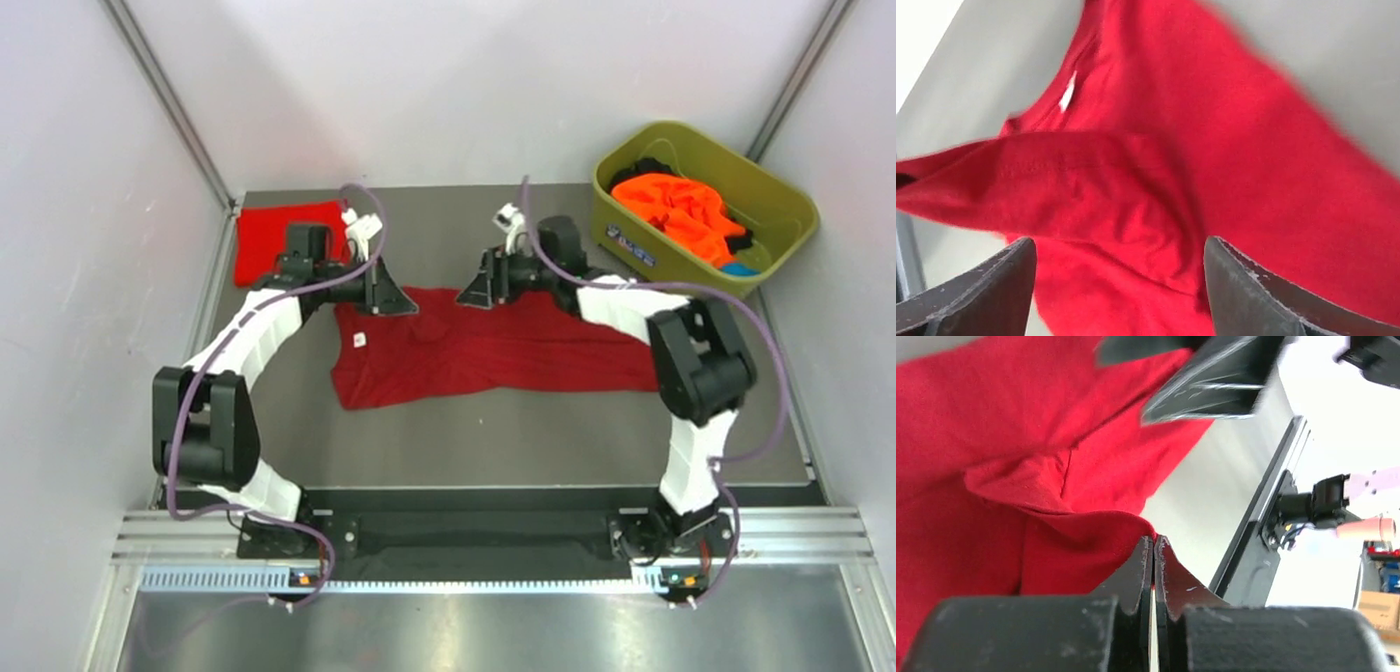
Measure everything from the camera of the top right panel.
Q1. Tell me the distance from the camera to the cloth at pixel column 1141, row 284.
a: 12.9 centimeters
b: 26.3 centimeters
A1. b

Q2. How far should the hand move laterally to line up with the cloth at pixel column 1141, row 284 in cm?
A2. Right: 1.2 centimeters.

